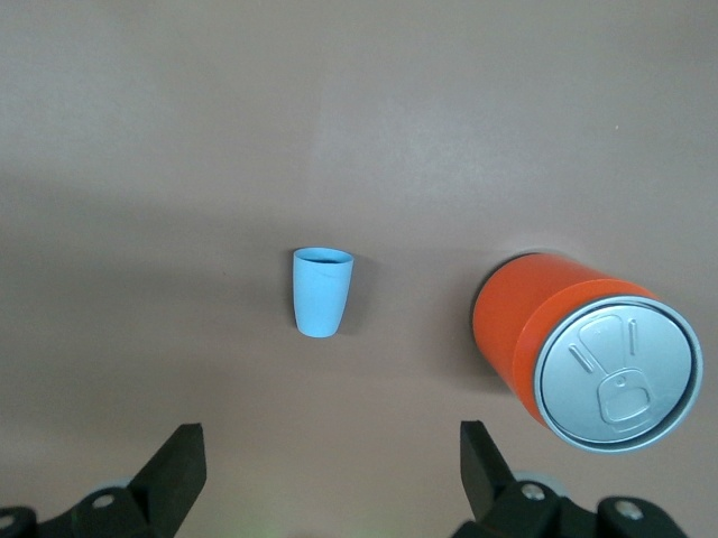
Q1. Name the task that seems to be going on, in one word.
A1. Grasping

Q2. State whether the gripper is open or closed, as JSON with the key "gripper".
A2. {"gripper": "open"}

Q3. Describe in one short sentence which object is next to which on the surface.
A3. The blue cup is to the left of the orange can.

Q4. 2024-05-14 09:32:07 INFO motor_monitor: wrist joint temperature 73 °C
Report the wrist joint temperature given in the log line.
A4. 73 °C

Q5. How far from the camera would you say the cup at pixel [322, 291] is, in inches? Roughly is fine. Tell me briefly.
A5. Looks like 21 in.

